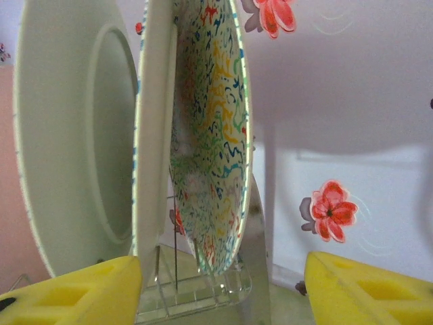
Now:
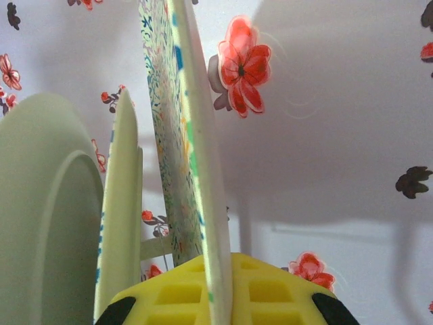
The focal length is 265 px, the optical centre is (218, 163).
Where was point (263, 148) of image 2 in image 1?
[292, 71]
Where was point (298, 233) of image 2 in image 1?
[323, 161]
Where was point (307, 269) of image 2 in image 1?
[330, 199]
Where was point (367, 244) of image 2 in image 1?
[394, 169]
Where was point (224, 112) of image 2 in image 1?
[254, 34]
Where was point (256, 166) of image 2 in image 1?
[284, 90]
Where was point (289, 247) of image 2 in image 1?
[313, 176]
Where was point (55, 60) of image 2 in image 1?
out of view
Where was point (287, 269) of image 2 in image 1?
[309, 199]
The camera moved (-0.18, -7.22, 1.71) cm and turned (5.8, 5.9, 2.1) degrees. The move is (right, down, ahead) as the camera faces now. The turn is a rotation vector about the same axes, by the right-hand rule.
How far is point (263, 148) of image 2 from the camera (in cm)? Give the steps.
Same point in image 1: (292, 71)
Lens distortion: small
Without the rotation = (292, 71) rotated by (-5.8, -5.9, -2.1) degrees = (259, 100)
Disparity in y = 100 − 148 = -48 px
Pixels from centre = 100 − 163 = -63 px
Depth = (focal length × move down − pixels from centre × move ahead) ÷ disparity = (265 × (-7.22) − (-63) × 1.71) ÷ (-48) = (-1913.3 − (-107.73)) ÷ (-48) = -1805.57 ÷ (-48) = 37.6 cm
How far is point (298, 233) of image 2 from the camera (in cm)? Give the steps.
Same point in image 1: (323, 161)
Lens distortion: small
Without the rotation = (323, 161) rotated by (-5.8, -5.9, -2.1) degrees = (293, 184)
Disparity in y = 184 − 233 = -49 px
Pixels from centre = 184 − 163 = 21 px
Depth = (focal length × move down − pixels from centre × move ahead) ÷ disparity = (265 × (-7.22) − 21 × 1.71) ÷ (-49) = (-1913.3 − 35.91) ÷ (-49) = -1949.21 ÷ (-49) = 39.8 cm
